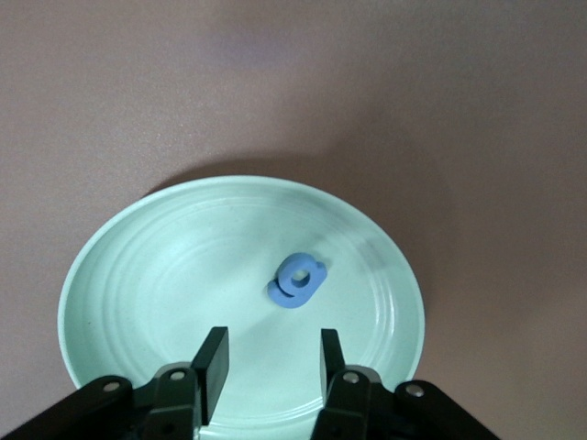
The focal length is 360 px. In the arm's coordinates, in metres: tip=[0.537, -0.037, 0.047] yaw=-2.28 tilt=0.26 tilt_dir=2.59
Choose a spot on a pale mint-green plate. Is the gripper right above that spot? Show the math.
Pale mint-green plate: pixel (182, 265)
Spot straight below the gripper: (275, 305)
Offset right in the image ≈ -0.053 m
Offset up in the image ≈ 0.025 m
Image right, in the arm's axes = (cos(yaw), sin(yaw)) = (cos(-2.28), sin(-2.28)) = (-0.651, -0.759)
Image up, in the arm's axes = (-sin(yaw), cos(yaw)) = (0.759, -0.651)
Move = offset right · image right + offset up · image up = -0.053 · (-0.651, -0.759) + 0.025 · (0.759, -0.651) = (0.053, 0.024) m
Target = tip + move = (0.537, -0.037) + (0.053, 0.024) = (0.590, -0.013) m
Distance to move = √(0.053² + 0.024²) = 0.058 m
Lined up (within 0.02 m)? 0.058 ≥ 0.02, so no
